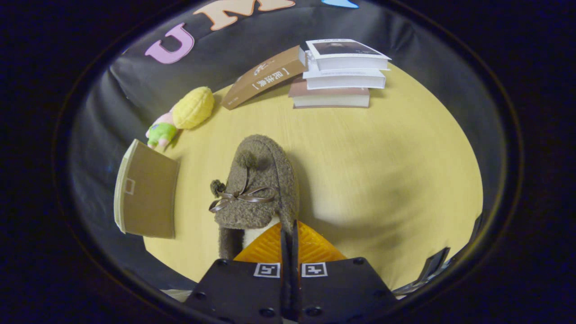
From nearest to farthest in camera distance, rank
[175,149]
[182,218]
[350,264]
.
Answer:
[350,264] < [182,218] < [175,149]

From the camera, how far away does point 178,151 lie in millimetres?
396

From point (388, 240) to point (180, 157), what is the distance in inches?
22.67

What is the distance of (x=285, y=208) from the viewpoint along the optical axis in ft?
0.435

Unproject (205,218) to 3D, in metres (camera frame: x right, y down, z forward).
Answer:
(-0.190, 0.128, 0.271)

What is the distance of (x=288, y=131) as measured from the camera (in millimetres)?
286

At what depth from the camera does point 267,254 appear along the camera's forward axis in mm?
89

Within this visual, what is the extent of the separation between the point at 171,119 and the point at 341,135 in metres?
0.608

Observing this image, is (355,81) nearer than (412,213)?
No

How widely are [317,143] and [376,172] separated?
11.7 cm

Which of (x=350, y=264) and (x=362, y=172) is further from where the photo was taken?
(x=362, y=172)

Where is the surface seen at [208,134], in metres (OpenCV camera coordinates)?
(-0.237, -0.108, 0.366)

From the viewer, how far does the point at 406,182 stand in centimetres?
18.3

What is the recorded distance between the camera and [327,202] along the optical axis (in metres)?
0.214

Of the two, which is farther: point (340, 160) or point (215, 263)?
point (340, 160)

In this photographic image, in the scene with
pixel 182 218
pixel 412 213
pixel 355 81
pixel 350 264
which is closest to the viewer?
pixel 350 264

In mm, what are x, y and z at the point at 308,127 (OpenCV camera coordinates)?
(34, -91, 276)

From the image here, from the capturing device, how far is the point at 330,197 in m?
0.216

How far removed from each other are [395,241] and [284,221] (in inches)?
7.27

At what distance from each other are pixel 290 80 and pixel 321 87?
15.2 centimetres

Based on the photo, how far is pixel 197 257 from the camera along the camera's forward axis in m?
0.241

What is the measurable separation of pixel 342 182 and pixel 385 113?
191mm

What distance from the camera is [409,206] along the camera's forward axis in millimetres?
168
